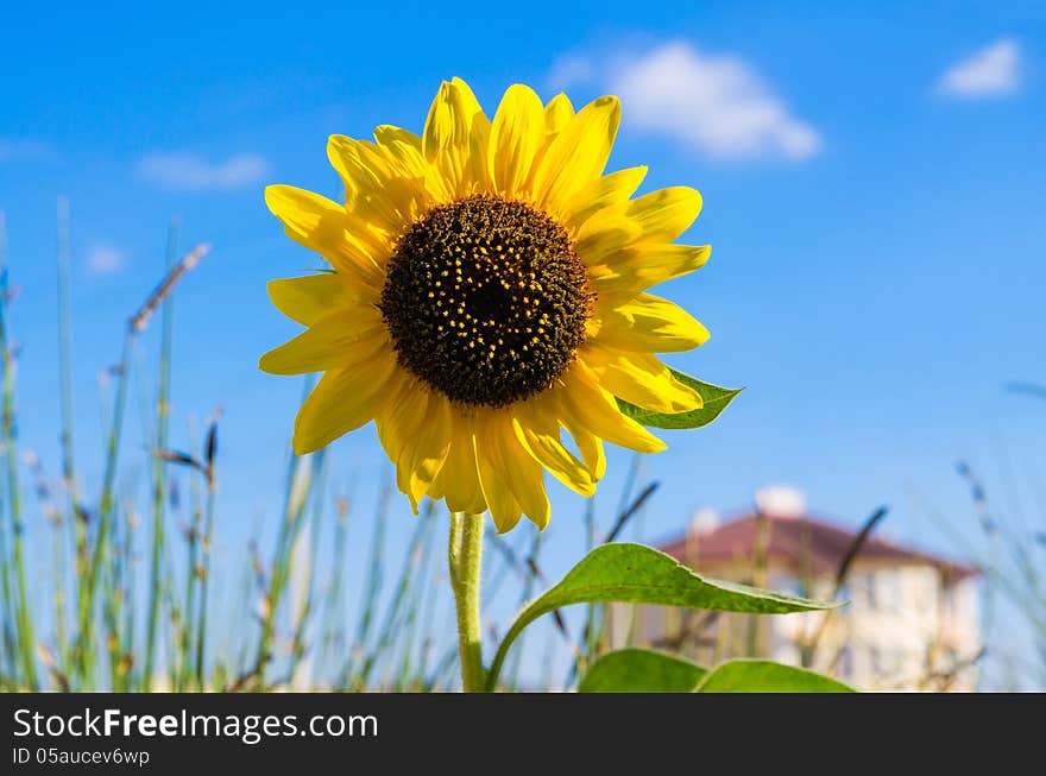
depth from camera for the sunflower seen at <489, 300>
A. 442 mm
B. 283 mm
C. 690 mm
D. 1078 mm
C.

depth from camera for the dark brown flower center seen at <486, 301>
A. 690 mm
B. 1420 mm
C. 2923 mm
A.

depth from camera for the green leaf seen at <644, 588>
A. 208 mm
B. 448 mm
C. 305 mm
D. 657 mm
D.

